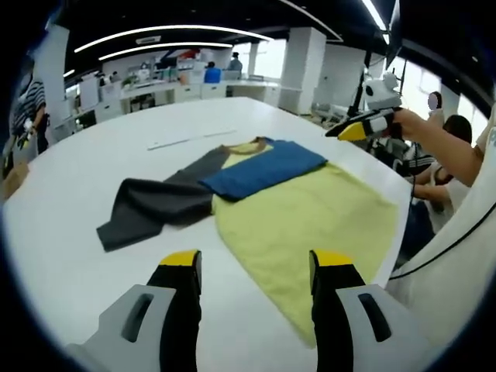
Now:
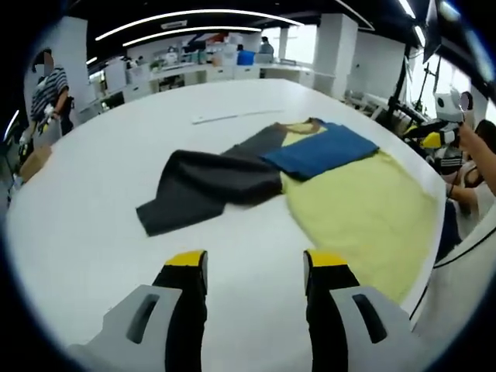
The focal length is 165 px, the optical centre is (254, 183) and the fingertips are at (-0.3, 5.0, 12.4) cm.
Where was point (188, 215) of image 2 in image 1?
[133, 235]
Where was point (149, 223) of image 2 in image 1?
[107, 241]
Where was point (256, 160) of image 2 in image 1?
[194, 185]
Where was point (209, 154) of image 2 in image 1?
[153, 181]
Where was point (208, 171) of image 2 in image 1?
[151, 196]
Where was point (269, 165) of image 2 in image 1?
[205, 189]
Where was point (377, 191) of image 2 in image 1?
[319, 205]
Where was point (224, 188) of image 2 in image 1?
[160, 212]
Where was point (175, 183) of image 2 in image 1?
[125, 207]
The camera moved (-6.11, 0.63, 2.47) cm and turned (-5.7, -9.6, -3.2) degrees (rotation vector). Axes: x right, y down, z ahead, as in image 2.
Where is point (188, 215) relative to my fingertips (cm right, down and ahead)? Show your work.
In image 1: (133, 235)
Lens distortion: too large to triangulate
Depth by eye ~ 18.5 cm
Right of the camera ~ -8.0 cm
Down from the camera ~ 3.9 cm
From the fingertips = (right, down, depth) - fingertips = (-8.0, 3.9, 18.5) - (-0.3, 5.0, 12.4) = (-7.7, -1.1, 6.1) cm
Would the fingertips close on that exact spot? no
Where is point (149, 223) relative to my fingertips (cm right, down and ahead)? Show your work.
In image 1: (107, 241)
Lens distortion: too large to triangulate
Depth by eye ~ 17.0 cm
Right of the camera ~ -13.0 cm
Down from the camera ~ 4.9 cm
From the fingertips = (right, down, depth) - fingertips = (-13.0, 4.9, 17.0) - (-0.3, 5.0, 12.4) = (-12.7, -0.1, 4.6) cm
Would the fingertips close on that exact spot? no
